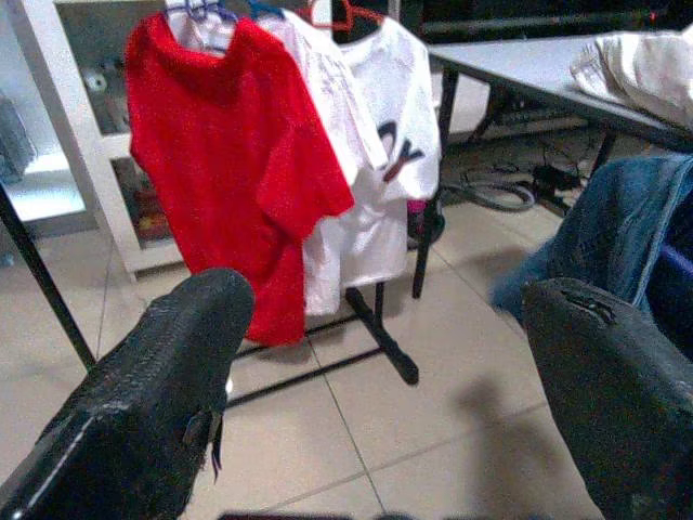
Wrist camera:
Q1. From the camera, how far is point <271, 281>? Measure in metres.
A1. It's 0.840m away.

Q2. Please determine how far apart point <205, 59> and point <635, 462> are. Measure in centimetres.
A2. Looks like 68.0cm.

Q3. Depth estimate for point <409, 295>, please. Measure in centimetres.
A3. Approximately 125.8cm.

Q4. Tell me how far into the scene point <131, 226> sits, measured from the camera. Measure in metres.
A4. That's 1.218m.

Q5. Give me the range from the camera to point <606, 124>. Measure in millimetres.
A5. Close to 580mm.

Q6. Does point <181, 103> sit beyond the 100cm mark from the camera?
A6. No

